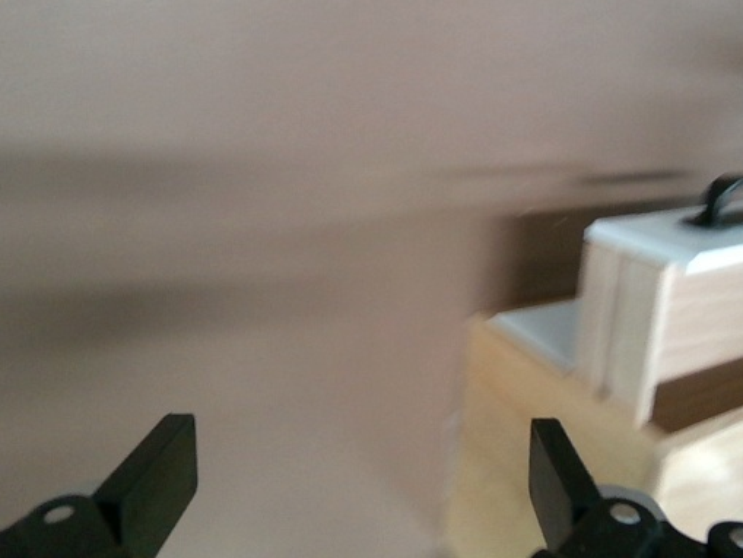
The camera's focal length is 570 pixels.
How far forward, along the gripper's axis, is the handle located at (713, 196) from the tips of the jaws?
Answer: Close to 25.2 cm.
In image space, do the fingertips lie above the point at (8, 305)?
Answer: No.
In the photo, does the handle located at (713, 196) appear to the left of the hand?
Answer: No.
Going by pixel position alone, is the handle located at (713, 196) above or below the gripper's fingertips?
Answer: The handle located at (713, 196) appears above the gripper's fingertips in the image.
